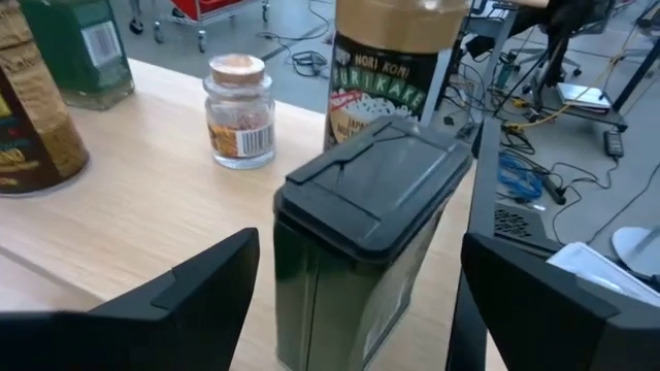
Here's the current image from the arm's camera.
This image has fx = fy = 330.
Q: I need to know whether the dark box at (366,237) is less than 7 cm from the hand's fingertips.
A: Yep
